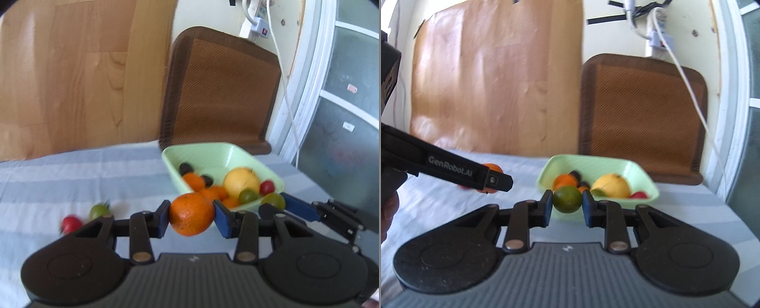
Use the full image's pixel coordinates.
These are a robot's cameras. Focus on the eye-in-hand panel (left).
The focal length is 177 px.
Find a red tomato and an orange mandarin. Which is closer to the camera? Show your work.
Red tomato: pixel (70, 224), depth ≈ 16.5 cm
Orange mandarin: pixel (191, 214), depth ≈ 13.1 cm
Depths: 13.1 < 16.5
Closer to the camera: orange mandarin
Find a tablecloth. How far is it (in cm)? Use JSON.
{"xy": [71, 180], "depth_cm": 26.3}
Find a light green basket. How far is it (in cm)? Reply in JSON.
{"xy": [213, 154], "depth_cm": 36.8}
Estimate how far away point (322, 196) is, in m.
0.359
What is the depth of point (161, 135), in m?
0.435
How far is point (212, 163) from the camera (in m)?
0.374
